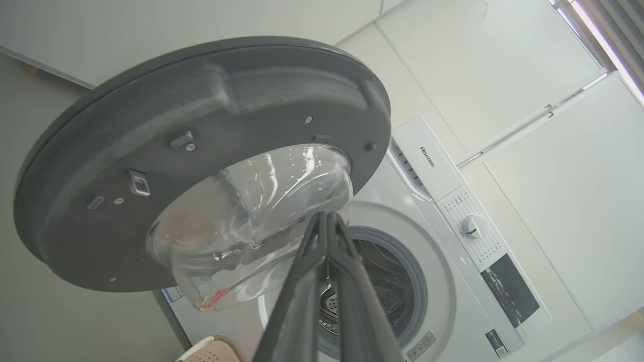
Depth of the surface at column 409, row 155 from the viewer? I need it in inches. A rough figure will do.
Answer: 19
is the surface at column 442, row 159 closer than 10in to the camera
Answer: No
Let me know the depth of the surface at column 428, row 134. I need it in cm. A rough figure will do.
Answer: 49
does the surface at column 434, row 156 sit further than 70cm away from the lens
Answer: No
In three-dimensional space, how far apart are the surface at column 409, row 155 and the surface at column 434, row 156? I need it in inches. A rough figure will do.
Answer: 2
